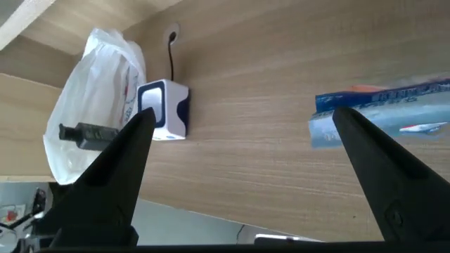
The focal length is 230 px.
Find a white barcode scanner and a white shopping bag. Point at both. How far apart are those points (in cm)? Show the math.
White barcode scanner: at (165, 109), depth ≈ 43.3 cm
White shopping bag: at (95, 48), depth ≈ 55.5 cm
Gap across the image ≈ 25.7 cm
Depth gap = 55.5 - 43.3 = 12.2 cm
Total distance = √(gap across the image² + depth gap²) = √(25.7² + 12.2²) = 28.4 cm
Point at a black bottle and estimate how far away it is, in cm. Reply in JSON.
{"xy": [88, 133], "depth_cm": 53.6}
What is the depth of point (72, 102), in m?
0.569
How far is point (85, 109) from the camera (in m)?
0.601
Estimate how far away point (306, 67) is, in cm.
35.8
